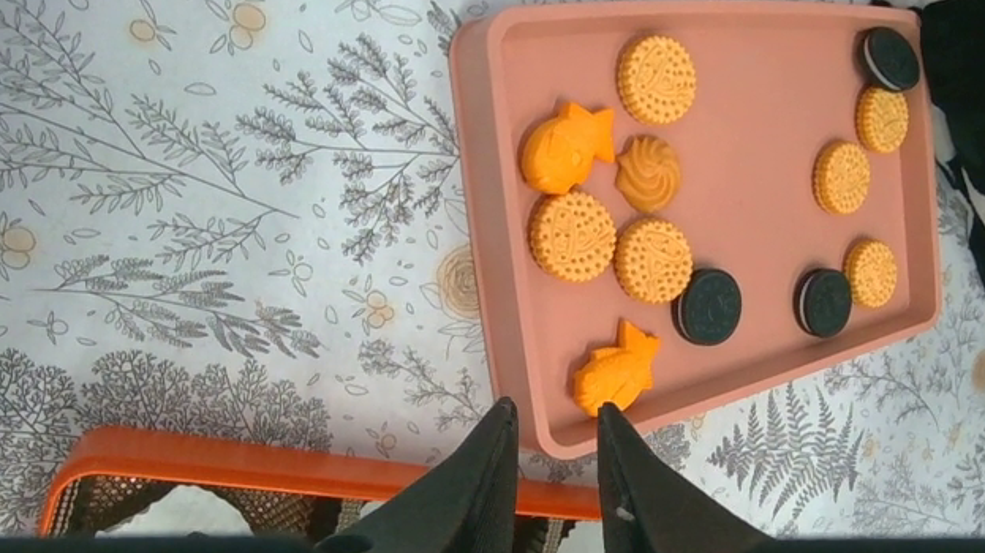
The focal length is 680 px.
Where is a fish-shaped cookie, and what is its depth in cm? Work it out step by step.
Location: (568, 142)
Opposite edges: (550, 119), (589, 175)
Span in the image = sqrt((589 - 550)^2 + (175 - 119)^2) = 68 px
True span ≈ 3.4 cm
Distance from the camera = focal length * true span / span in the image = 680 * 3.4 / 68 = 34.0 cm
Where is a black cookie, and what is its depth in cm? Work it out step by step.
Location: (707, 308)
Opposite edges: (706, 269), (706, 345)
Span in the image = 345 - 269 = 76 px
True span ≈ 4.5 cm
Distance from the camera = focal length * true span / span in the image = 680 * 4.5 / 76 = 40.3 cm
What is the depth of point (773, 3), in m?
0.39
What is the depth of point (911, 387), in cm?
55.6
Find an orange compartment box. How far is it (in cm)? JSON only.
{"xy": [120, 452], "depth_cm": 24.7}
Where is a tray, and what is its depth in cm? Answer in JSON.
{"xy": [773, 48], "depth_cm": 42.3}
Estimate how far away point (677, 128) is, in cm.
39.3
